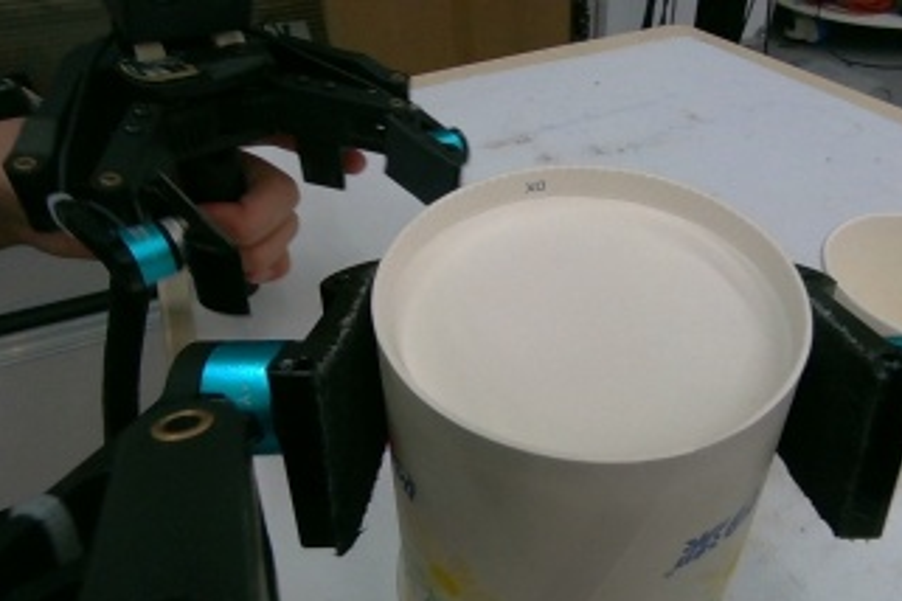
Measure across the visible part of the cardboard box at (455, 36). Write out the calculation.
True size: about 73.5 cm
Endpoints: (330, 36), (569, 36)
Size in the image = 569 - 330 = 239 px
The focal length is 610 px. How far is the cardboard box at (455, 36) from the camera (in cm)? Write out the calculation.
Distance = focal length * true size / size in the image = 610 * 73.5 / 239 = 187.6 cm
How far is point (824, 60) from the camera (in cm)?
243.0
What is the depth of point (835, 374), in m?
0.08
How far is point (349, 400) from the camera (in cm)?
8.1
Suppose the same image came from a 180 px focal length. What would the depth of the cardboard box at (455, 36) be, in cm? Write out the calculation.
Distance = focal length * true size / size in the image = 180 * 73.5 / 239 = 55.4 cm
